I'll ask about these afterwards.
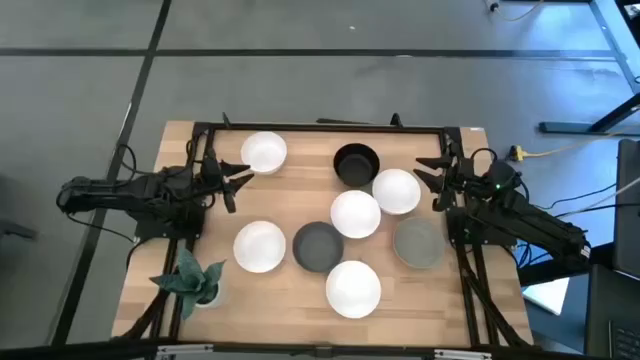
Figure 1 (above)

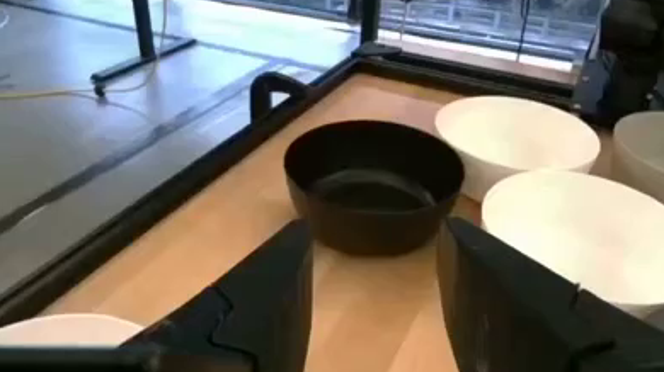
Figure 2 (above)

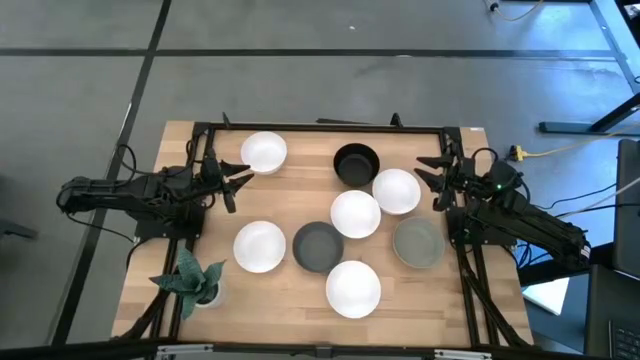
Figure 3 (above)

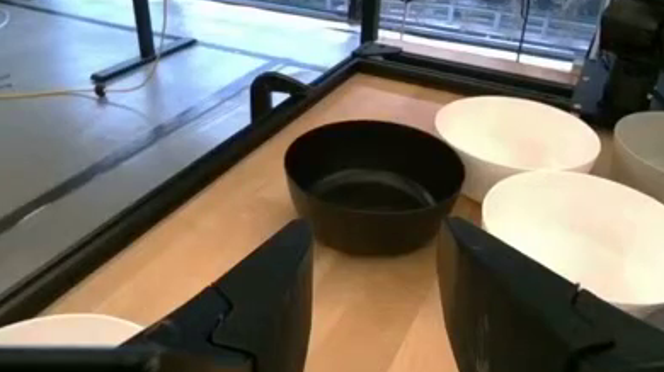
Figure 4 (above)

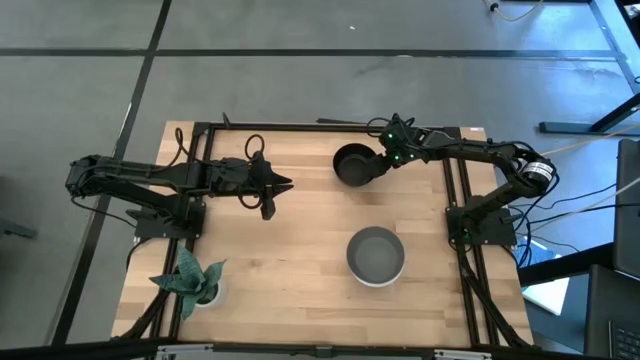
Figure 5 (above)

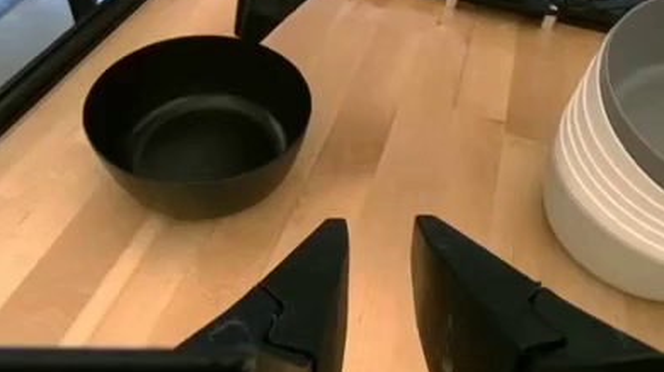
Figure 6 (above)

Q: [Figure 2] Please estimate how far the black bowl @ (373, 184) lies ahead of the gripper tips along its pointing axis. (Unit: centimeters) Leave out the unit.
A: 40.9
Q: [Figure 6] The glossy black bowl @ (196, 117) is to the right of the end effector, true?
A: no
